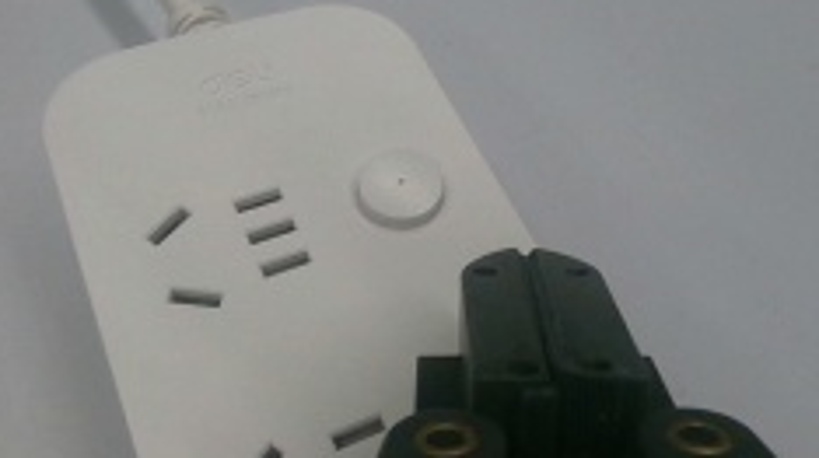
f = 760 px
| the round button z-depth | 125 millimeters |
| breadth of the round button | 14 millimeters |
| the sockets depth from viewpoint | 118 millimeters |
